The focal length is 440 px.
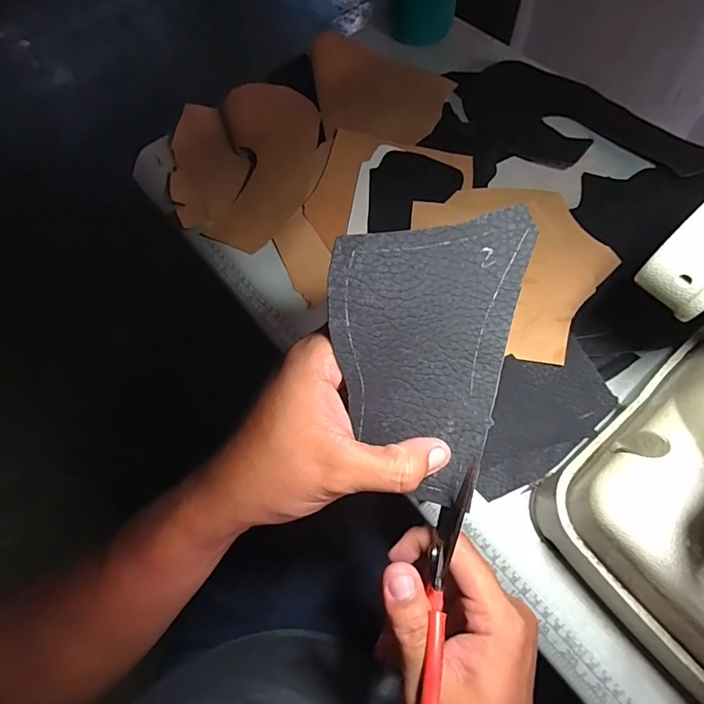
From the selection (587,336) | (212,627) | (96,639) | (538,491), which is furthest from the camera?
(212,627)

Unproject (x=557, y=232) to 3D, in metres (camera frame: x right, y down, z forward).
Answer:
(0.203, -0.118, 0.431)

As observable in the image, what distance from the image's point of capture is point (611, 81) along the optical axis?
1.07m

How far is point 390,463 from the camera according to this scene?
0.718ft

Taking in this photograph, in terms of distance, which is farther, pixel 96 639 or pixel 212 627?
pixel 212 627

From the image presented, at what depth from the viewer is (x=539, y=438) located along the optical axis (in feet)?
1.21

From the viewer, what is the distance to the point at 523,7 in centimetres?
110.4

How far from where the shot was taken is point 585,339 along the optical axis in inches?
15.12

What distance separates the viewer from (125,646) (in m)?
0.28

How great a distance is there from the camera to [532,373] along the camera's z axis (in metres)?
0.38

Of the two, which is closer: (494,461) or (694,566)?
(694,566)

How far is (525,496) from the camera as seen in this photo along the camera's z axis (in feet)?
1.14

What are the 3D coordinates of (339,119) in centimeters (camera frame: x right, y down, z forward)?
(-1.4, -26.9, 50.5)

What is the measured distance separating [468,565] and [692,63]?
115.3 centimetres

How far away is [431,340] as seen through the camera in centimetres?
24.2

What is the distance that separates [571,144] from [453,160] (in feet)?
0.49

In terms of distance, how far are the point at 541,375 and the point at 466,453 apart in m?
0.18

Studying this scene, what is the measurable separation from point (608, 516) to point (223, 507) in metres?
0.22

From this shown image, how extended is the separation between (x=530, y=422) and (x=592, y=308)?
121 millimetres

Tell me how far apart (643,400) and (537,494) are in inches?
4.20

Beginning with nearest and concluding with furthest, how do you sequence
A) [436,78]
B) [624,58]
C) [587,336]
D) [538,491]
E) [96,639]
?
1. [96,639]
2. [538,491]
3. [587,336]
4. [436,78]
5. [624,58]

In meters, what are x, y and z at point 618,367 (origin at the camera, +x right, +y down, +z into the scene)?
(0.237, 0.014, 0.388)

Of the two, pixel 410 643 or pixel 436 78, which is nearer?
pixel 410 643
